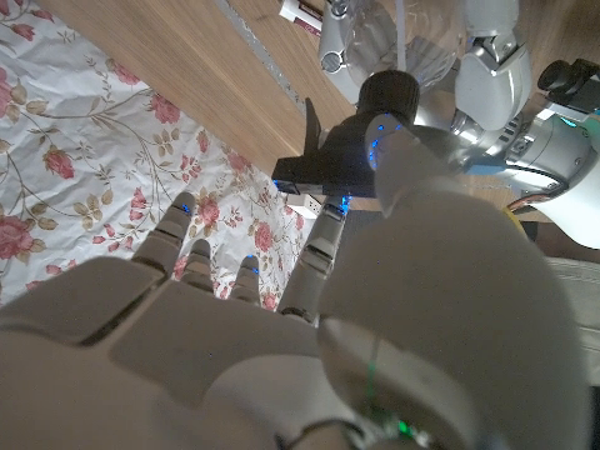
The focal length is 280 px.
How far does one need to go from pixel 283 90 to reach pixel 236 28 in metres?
0.113

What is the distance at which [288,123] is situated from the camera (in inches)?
20.75

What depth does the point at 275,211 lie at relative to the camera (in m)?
0.818

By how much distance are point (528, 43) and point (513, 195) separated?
0.393m

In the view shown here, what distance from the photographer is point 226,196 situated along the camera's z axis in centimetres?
64.6

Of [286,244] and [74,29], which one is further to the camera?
[286,244]

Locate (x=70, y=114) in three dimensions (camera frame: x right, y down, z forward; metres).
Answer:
(-0.351, -0.156, 0.403)

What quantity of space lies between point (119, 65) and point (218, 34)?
0.219 m

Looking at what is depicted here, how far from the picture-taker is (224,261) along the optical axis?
0.633m

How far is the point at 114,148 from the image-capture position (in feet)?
1.478

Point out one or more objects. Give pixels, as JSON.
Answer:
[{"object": "black sprayer", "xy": [343, 156]}]

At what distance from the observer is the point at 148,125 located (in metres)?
0.499

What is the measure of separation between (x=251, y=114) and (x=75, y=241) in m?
0.354

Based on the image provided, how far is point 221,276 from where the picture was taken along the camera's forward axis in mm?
626

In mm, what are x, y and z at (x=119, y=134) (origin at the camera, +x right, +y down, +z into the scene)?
(-310, -143, 458)

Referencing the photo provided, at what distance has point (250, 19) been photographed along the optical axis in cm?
33.2

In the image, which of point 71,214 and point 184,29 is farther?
point 71,214

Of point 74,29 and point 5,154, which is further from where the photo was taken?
point 74,29
